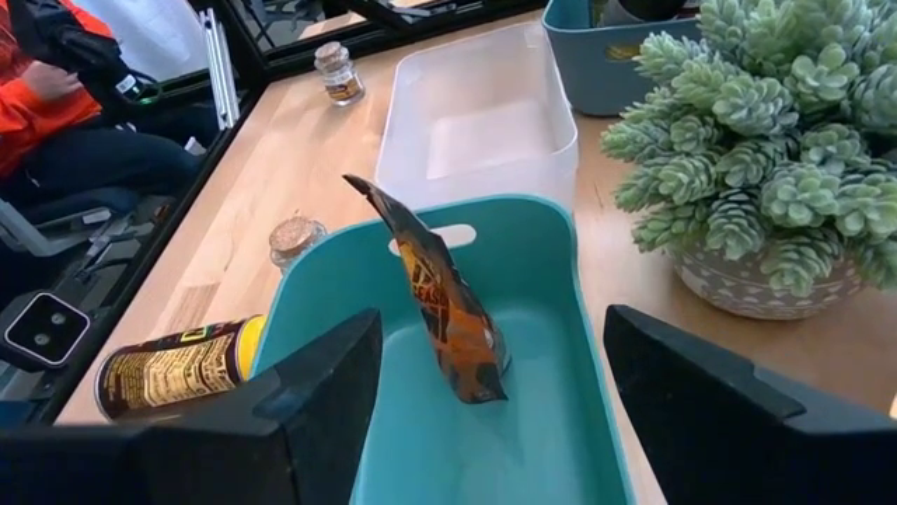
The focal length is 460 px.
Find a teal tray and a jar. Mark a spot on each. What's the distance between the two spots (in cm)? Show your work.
Teal tray: pixel (522, 450), depth ≈ 21.6 cm
Jar: pixel (300, 232), depth ≈ 28.6 cm
Offset in the image plane ≈ 16.7 cm
Depth offset = 28.6 - 21.6 = 7.0 cm
Distance = sqrt(offset in the image plane^2 + depth offset^2) = sqrt(16.7^2 + 7.0^2) = 18.1 cm
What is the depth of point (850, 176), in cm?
14.9
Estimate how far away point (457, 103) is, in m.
0.433
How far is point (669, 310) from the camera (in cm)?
24.6
